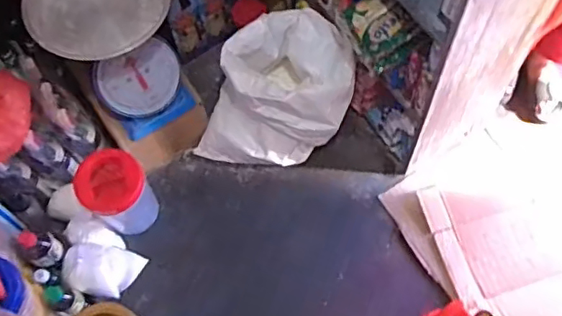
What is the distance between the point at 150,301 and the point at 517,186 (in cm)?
103.9

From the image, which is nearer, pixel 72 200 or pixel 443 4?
pixel 443 4

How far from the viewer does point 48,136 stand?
1.478m

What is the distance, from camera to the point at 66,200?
1.505 metres

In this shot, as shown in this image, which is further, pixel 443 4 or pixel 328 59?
pixel 328 59

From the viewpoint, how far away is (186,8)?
1562 mm

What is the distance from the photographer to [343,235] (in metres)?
1.507

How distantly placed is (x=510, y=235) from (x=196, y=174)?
2.861ft

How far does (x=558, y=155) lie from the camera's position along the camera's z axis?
5.212 ft

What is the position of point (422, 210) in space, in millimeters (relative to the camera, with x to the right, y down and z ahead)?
(381, 141, 1528)

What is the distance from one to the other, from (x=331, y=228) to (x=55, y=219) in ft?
2.370

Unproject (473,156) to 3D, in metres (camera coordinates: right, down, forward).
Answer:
(0.547, -0.005, 1.602)

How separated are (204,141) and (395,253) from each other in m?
0.610

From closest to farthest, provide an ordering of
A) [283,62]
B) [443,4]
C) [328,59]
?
[443,4] < [328,59] < [283,62]

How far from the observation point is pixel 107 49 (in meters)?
1.242

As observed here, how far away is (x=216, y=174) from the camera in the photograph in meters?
1.612

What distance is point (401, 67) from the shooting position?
4.228 feet

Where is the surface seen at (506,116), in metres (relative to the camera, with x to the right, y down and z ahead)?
(0.656, -0.121, 1.643)

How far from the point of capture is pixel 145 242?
1523mm

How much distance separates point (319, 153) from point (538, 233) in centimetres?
62.2

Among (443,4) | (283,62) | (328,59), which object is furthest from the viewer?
(283,62)

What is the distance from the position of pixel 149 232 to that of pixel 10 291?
0.457m
